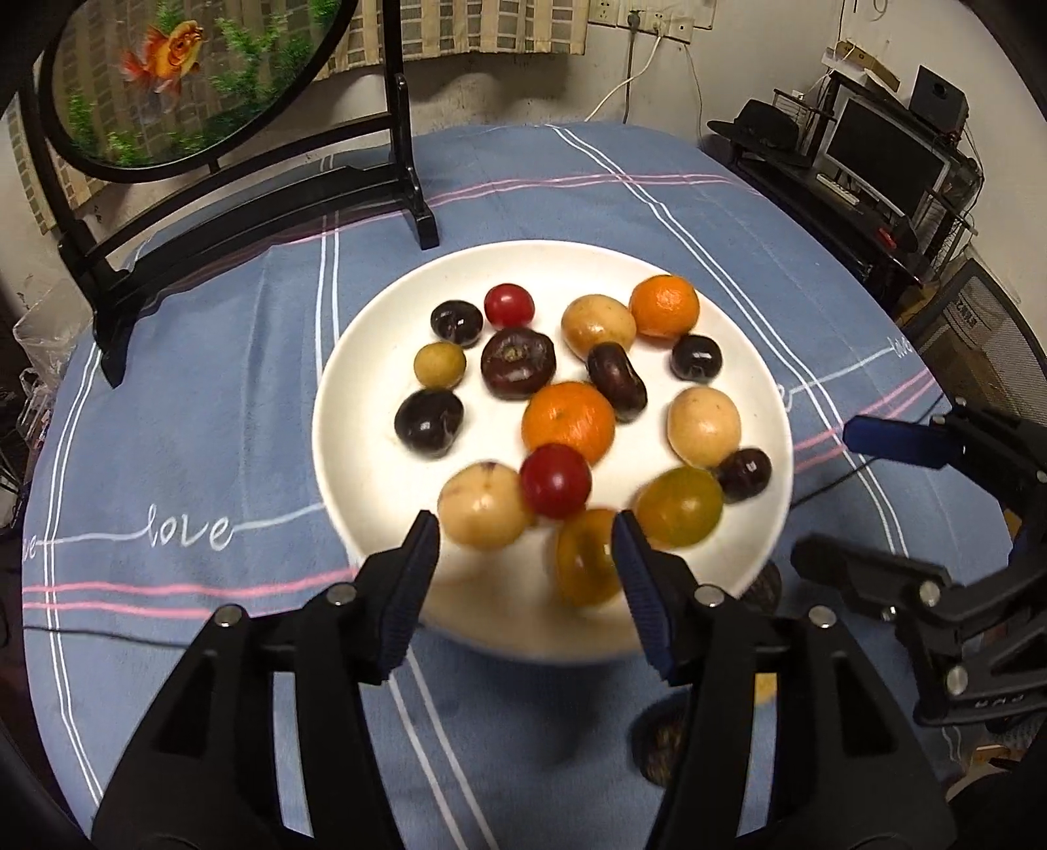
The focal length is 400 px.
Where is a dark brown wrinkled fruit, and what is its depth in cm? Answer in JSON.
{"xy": [517, 361], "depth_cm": 21.4}
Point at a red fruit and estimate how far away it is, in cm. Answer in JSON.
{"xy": [554, 473], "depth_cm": 15.2}
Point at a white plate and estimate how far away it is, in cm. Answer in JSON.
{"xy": [496, 603], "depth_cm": 15.5}
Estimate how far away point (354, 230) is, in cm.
33.4
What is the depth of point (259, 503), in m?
0.187
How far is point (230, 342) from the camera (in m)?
0.246
